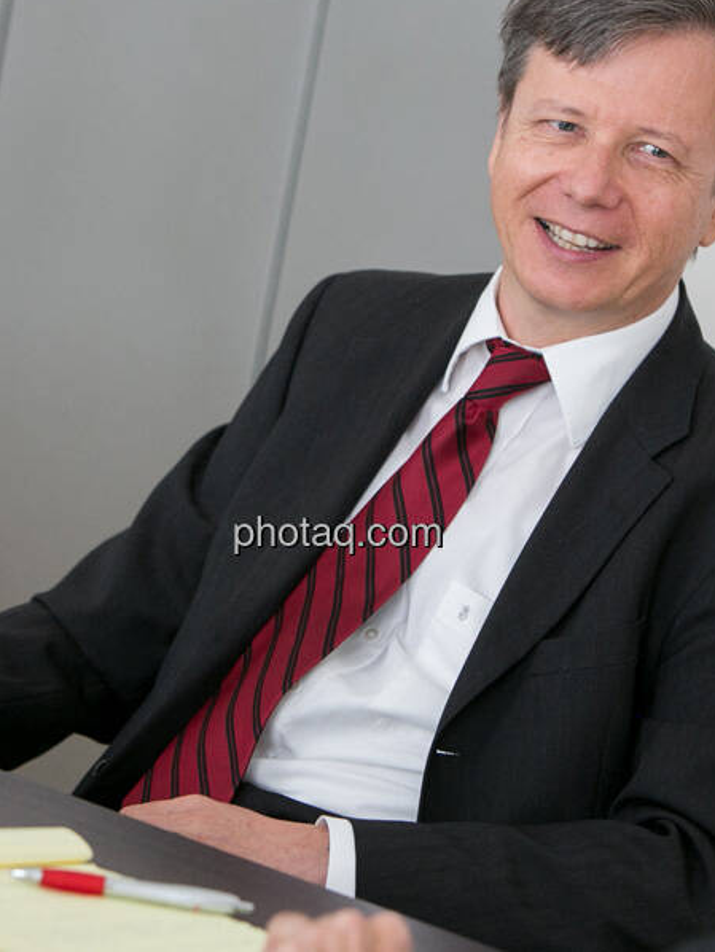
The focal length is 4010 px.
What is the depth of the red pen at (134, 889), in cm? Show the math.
Opposite edges: (12, 872), (252, 905)
Actual size parallel to the image plane ≈ 13.9 cm
Apparent size = √((252 − 12)² + (905 − 872)²) = 242 px
Depth = focal length × actual size / apparent size = 4010 × 13.9 / 242 = 230.3 cm
